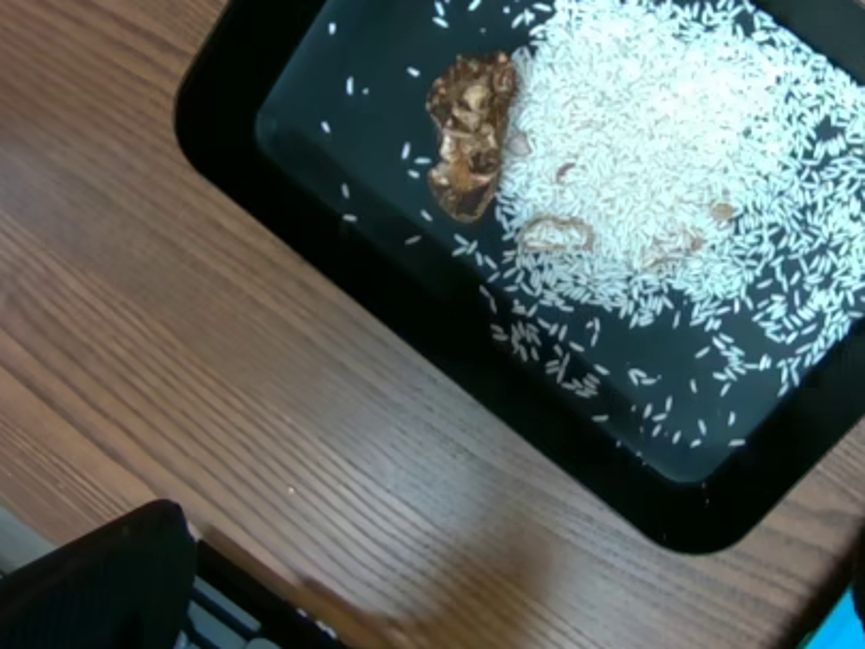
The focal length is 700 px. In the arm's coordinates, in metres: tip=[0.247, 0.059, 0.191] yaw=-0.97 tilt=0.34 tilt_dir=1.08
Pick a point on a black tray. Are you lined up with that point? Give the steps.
Black tray: at (692, 495)
Where the gripper would land: (601, 309)
Offset right in the picture ≈ 0.040 m
Offset up in the picture ≈ -0.076 m
Picture right, in the arm's axes = (cos(yaw), sin(yaw)) = (cos(-0.97), sin(-0.97)) = (0.565, -0.825)
Picture up, in the arm's axes = (-sin(yaw), cos(yaw)) = (0.825, 0.565)
Move = offset right * picture right + offset up * picture up = 0.040 * (0.565, -0.825) + (-0.076) * (0.825, 0.565) = (-0.040, -0.076) m
New position = tip + move = (0.247, 0.059) + (-0.040, -0.076) = (0.207, -0.017) m
Length of the move = sqrt((-0.040)^2 + (-0.076)^2) = 0.086 m
Lined up (within 0.02 m)? 0.086 >= 0.02, so no
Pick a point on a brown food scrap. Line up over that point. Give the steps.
Brown food scrap: at (474, 88)
Where the gripper would land: (601, 309)
Offset right in the picture ≈ -0.047 m
Offset up in the picture ≈ 0.084 m
Picture right, in the arm's axes = (cos(yaw), sin(yaw)) = (cos(-0.97), sin(-0.97)) = (0.565, -0.825)
Picture up, in the arm's axes = (-sin(yaw), cos(yaw)) = (0.825, 0.565)
Move = offset right * picture right + offset up * picture up = -0.047 * (0.565, -0.825) + 0.084 * (0.825, 0.565) = (0.043, 0.086) m
New position = tip + move = (0.247, 0.059) + (0.043, 0.086) = (0.290, 0.145) m
Length of the move = sqrt(0.043^2 + 0.086^2) = 0.096 m
Lined up to begin with (within 0.02 m)? 0.096 >= 0.02, so no
